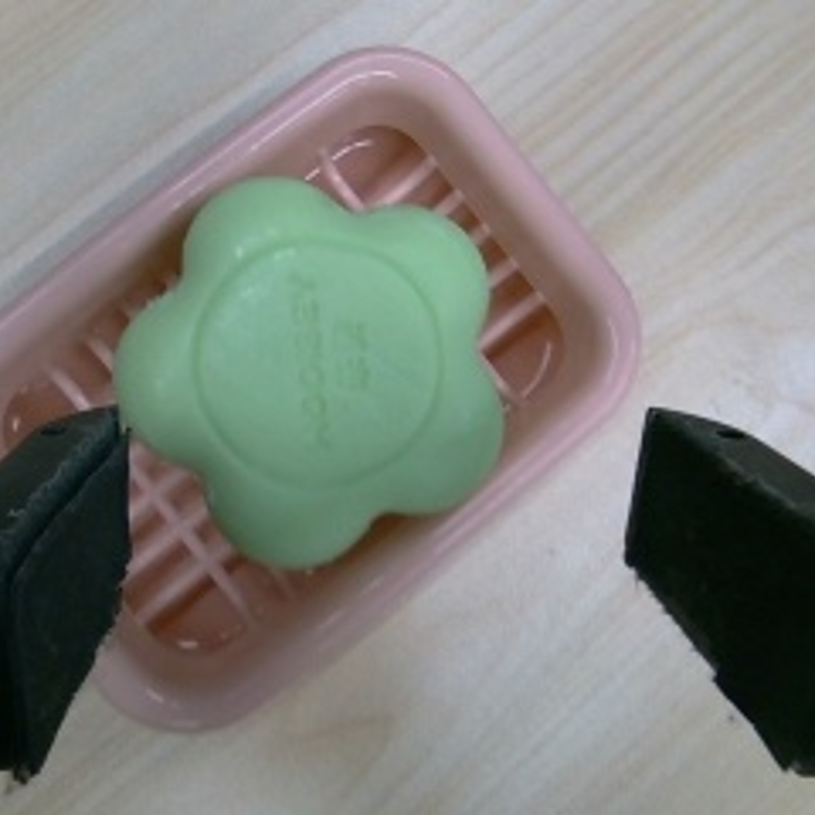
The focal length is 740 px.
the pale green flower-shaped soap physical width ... 58 millimetres
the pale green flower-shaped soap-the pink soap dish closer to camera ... the pale green flower-shaped soap
